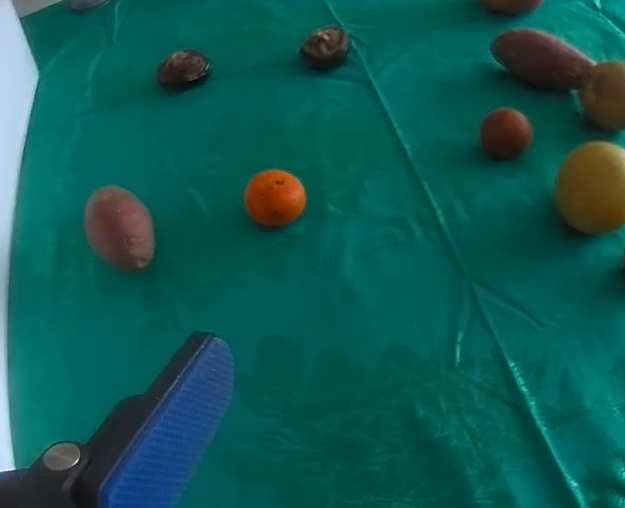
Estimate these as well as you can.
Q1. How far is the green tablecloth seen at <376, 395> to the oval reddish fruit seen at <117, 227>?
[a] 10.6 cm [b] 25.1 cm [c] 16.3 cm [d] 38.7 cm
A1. c

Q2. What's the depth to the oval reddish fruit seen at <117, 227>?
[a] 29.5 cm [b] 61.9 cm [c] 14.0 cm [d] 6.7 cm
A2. a

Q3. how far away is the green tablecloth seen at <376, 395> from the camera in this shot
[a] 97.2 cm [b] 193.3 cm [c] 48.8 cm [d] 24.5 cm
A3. d

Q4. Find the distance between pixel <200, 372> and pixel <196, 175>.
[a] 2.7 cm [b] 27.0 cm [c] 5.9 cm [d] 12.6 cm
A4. b

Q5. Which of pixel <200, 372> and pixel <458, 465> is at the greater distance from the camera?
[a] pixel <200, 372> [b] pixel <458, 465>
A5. b

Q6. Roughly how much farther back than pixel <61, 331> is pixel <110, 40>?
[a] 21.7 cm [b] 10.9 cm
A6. a

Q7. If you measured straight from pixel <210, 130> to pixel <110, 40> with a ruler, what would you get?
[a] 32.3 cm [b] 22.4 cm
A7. b

